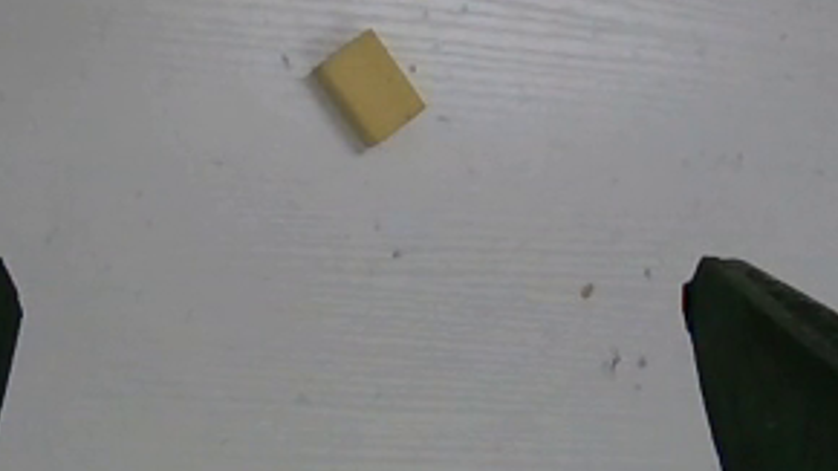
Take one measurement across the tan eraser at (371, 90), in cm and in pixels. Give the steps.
Actual size ≈ 3.2 cm
Edge pixels: (340, 50), (400, 128)
Size in the image = √((400 - 340)² + (128 - 50)²) = 98 px
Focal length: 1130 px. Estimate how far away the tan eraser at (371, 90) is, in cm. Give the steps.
Depth = focal length · actual size / size in the image = 1130 · 3.2 / 98 = 36.9 cm
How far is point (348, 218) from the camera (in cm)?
37.1
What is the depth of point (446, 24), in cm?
38.8
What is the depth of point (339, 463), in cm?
36.3
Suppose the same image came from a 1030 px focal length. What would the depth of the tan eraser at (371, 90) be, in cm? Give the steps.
Depth = focal length · actual size / size in the image = 1030 · 3.2 / 98 = 33.6 cm
